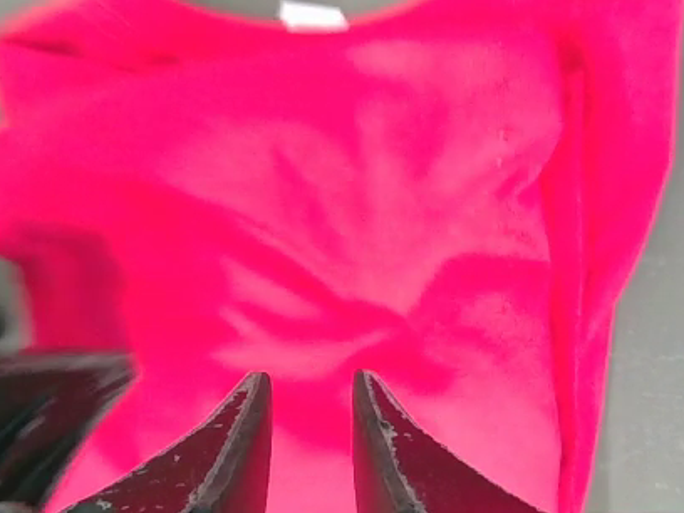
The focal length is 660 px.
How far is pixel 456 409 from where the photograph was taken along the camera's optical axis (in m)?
0.253

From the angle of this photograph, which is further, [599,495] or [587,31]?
[599,495]

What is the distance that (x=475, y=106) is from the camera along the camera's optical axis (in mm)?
237

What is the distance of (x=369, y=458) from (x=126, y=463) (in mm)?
196

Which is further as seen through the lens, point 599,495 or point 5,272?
point 5,272

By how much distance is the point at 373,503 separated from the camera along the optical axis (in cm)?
10.0

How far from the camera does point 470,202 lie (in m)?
0.243

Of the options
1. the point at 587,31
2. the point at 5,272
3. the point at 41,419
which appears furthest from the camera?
the point at 5,272

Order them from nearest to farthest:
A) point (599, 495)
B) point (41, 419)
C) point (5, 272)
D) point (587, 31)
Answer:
point (41, 419) → point (587, 31) → point (599, 495) → point (5, 272)

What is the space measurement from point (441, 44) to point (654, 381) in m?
0.150

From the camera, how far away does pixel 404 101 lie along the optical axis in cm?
23.9

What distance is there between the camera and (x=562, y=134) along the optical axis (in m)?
0.239

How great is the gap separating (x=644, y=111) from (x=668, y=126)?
0.010 m

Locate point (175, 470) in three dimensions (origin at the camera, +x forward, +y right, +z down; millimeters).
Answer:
(86, -22, 29)

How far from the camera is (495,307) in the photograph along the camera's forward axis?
248mm

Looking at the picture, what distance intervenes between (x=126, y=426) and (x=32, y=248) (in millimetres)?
83

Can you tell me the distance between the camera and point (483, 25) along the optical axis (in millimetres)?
238

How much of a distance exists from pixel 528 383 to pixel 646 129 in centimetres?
10.1

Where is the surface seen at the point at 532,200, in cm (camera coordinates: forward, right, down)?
(24.1, 6.9, -2.0)

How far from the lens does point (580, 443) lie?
0.816 ft

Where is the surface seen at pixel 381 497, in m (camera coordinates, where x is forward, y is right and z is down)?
(0.087, 0.005, 0.032)

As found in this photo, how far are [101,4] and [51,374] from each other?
0.523 feet

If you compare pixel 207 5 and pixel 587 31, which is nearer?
pixel 587 31
